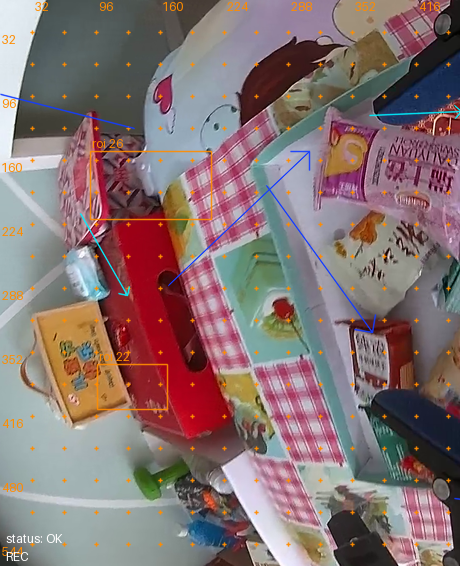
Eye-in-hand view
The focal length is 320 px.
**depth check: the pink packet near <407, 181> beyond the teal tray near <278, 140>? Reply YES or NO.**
NO

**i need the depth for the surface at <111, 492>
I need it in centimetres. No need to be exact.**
55

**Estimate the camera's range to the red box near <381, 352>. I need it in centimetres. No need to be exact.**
18

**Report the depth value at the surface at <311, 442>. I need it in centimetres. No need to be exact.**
30

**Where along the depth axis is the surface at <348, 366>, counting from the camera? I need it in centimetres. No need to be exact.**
25

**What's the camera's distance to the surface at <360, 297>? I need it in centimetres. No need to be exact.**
21

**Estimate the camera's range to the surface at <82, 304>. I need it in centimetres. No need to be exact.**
53

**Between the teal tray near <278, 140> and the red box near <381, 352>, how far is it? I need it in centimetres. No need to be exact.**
16

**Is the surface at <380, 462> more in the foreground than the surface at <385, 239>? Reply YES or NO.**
NO

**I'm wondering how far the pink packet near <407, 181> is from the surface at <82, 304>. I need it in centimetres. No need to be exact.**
54

